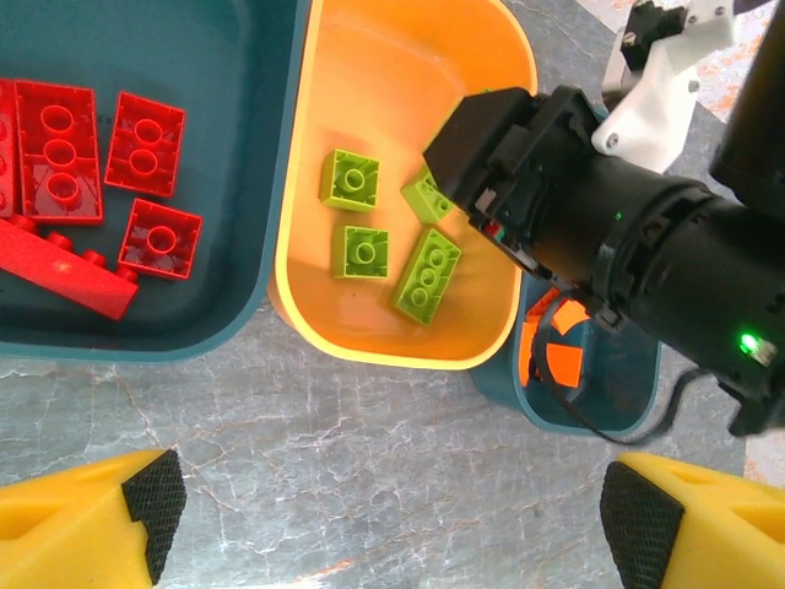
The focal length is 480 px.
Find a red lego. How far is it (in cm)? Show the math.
Location: (149, 129)
Edges: (138, 190), (154, 102)
Apparent size = sqrt((154 - 138)^2 + (190 - 102)^2) = 89 px
True size: about 4.6 cm
Depth = focal length * true size / apparent size = 480 * 4.6 / 89 = 24.8 cm
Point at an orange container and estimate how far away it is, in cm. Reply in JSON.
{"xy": [390, 66], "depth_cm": 34.4}
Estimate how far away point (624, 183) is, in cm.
18.5
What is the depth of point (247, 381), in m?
0.292
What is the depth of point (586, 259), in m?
0.191
